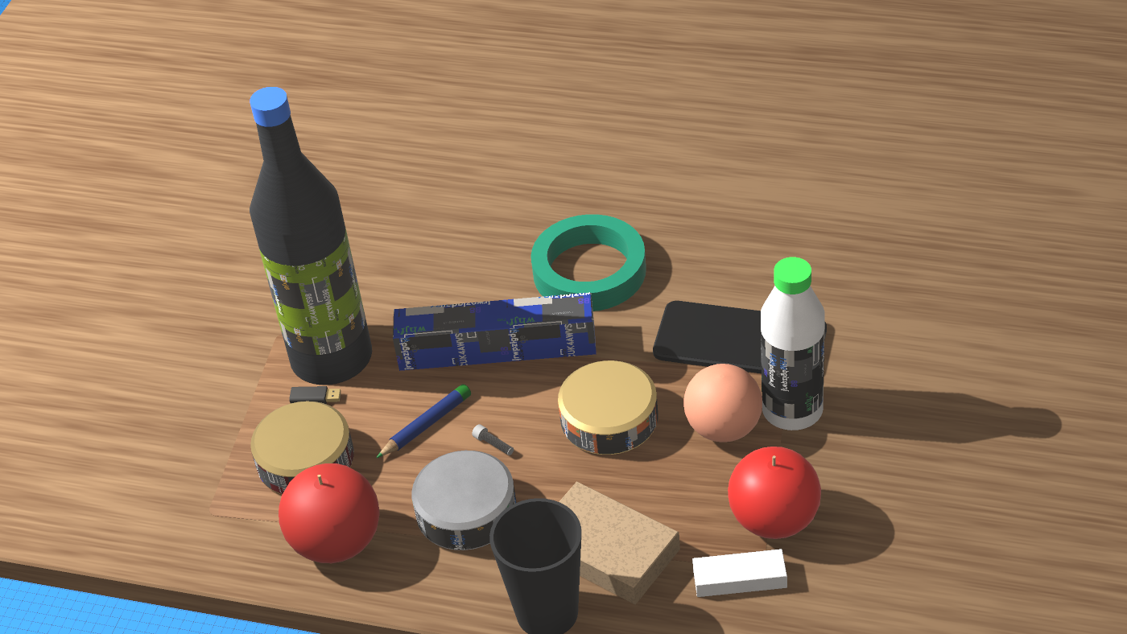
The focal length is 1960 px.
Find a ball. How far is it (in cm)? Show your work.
Position in the image: (723, 402)
Opposite edges: (683, 403), (761, 403)
Span in the image = 761 − 683 = 78 px
True span ≈ 6.5 cm
Depth = focal length × true span / span in the image = 1960 × 6.5 / 78 = 163.3 cm
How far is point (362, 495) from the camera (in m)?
1.586
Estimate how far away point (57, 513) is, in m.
1.683
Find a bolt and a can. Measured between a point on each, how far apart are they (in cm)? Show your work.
Bolt: at (493, 440), depth ≈ 168.7 cm
Can: at (299, 442), depth ≈ 167.0 cm
Offset in the image plane ≈ 16.4 cm
Depth offset = 168.7 − 167.0 = 1.7 cm
Straight-line distance = √(offset in the image plane² + depth offset²) = √(16.4² + 1.7²) = 16.5 cm
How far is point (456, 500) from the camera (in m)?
1.611
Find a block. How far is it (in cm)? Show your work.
Position in the image: (740, 573)
Opposite edges: (695, 577), (785, 568)
Span in the image = √((785 − 695)² + (577 − 568)²) = 90 px
True span ≈ 7.2 cm
Depth = focal length × true span / span in the image = 1960 × 7.2 / 90 = 156.8 cm
